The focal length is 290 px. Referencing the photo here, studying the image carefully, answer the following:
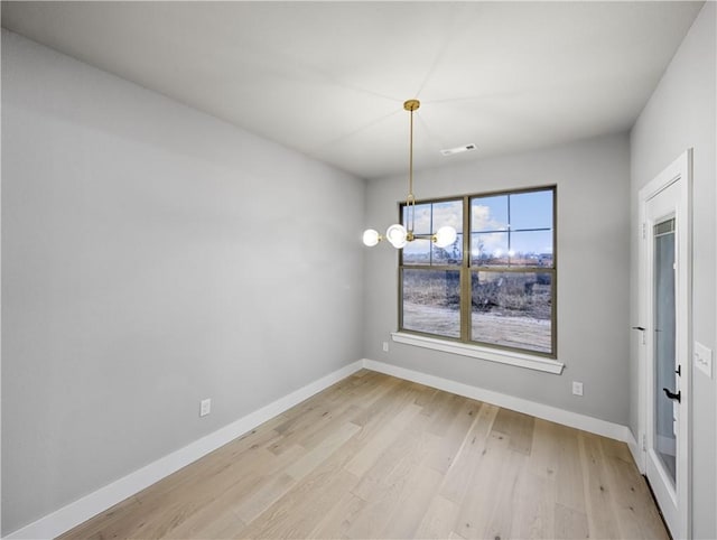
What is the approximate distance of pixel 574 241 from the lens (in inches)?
111

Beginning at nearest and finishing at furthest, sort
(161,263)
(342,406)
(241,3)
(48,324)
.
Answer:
(241,3)
(48,324)
(161,263)
(342,406)

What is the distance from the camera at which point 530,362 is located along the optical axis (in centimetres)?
299

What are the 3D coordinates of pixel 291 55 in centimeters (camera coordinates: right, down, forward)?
(-38, -122, 167)

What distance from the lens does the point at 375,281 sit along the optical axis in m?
4.15

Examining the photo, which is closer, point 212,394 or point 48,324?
point 48,324

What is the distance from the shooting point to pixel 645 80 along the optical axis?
6.05 feet

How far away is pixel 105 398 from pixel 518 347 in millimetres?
3594

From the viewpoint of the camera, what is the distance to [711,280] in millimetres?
1270

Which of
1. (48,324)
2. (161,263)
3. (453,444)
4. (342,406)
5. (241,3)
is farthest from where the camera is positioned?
(342,406)

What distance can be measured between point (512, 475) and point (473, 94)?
9.07 feet

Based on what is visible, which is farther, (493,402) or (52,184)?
(493,402)

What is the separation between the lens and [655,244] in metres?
2.04

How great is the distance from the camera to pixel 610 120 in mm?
2363

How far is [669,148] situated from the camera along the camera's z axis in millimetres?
1711

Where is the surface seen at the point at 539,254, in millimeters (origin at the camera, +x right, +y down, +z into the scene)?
(1904, -159, 3086)

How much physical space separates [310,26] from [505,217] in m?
2.69

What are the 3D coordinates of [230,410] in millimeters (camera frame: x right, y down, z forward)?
(-1118, 1226, 2557)

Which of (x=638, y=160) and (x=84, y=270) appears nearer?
(x=84, y=270)

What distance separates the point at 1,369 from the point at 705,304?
3.42 meters

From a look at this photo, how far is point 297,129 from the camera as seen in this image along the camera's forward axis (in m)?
2.62

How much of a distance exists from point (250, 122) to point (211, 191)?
0.68 metres

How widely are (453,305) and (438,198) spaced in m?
1.34
